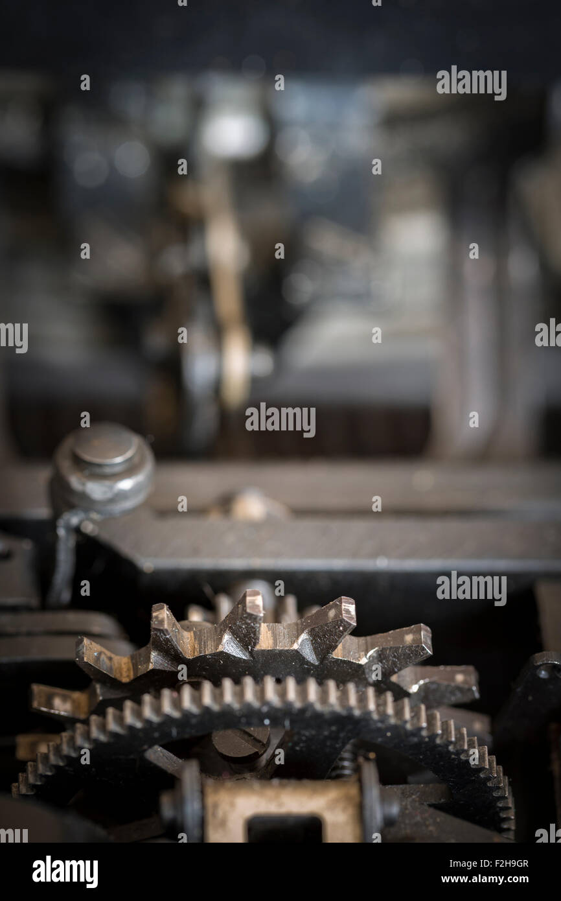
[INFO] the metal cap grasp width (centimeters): 1.0
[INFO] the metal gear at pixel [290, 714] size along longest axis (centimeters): 3.6
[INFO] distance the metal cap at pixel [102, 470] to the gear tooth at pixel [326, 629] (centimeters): 2.9
